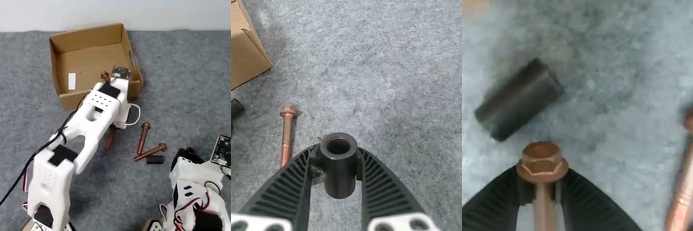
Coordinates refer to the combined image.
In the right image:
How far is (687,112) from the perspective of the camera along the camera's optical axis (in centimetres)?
11.1

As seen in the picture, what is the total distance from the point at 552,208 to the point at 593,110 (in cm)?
4.4

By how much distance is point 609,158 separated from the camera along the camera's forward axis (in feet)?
0.397

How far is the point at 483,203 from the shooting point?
0.096 meters

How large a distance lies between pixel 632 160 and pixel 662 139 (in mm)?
15

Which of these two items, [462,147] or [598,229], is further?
[462,147]

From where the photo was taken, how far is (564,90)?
4.24 inches

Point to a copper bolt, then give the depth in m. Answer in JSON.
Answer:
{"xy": [542, 208], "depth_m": 0.111}

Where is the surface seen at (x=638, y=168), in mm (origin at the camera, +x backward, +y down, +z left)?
(-123, 23, -27)

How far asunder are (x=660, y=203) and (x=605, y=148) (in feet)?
0.128

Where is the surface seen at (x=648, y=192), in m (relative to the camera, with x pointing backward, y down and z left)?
(-0.128, 0.035, -0.032)

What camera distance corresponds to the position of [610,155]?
0.120 m

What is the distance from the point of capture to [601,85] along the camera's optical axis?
10.6 centimetres

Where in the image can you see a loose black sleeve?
(519,99)

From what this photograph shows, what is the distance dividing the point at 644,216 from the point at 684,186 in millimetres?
25

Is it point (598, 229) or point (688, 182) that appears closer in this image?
point (598, 229)

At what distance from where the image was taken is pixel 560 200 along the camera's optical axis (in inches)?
4.42

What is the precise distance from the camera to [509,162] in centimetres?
12.4
